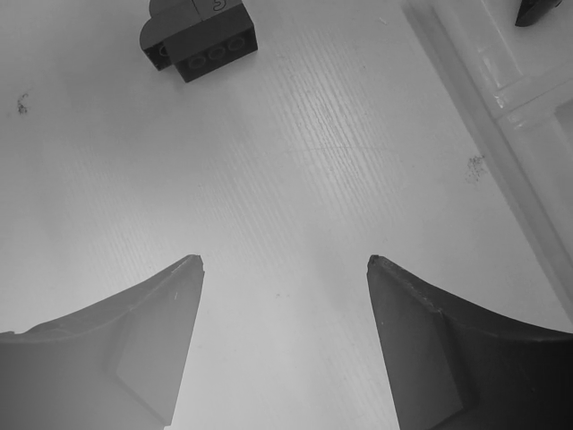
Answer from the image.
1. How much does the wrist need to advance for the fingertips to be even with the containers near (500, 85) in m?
Estimated 0.135 m.
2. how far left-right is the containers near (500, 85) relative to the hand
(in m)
I'd say 0.143 m to the right.
